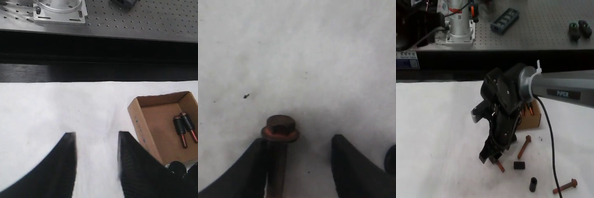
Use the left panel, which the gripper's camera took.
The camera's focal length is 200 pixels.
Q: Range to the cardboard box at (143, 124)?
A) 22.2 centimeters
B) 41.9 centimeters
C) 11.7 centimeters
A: B)
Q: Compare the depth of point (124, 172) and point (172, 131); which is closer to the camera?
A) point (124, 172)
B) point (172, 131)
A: A)
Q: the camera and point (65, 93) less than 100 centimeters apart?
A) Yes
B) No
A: A)
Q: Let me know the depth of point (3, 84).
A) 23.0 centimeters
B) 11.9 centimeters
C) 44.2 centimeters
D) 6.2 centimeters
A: C)
